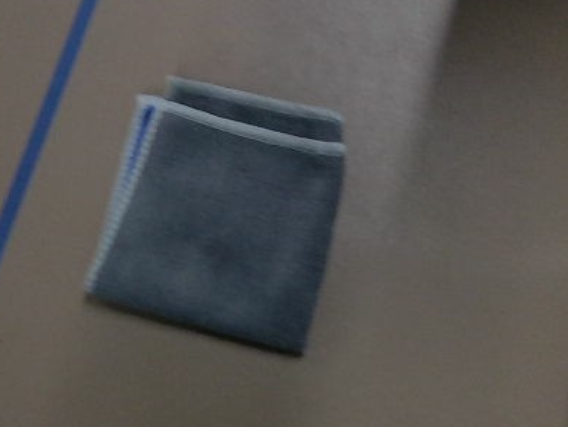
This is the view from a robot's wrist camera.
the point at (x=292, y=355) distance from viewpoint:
360 mm.
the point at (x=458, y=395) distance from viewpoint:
356 mm.
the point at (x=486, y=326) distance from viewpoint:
364 mm.
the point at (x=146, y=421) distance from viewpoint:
352 mm.
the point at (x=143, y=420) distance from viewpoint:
352 mm.
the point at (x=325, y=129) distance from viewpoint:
386 mm.
